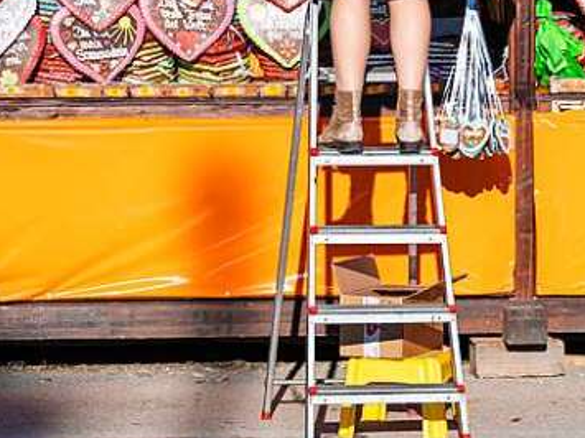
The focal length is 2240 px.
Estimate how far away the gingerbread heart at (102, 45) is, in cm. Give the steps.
Endpoints: (48, 37), (145, 37)
True span ≈ 37.2 cm
Span in pixels = 145 − 48 = 97 px
Depth = focal length × true span / span in pixels = 2240 × 37.2 / 97 = 859.1 cm
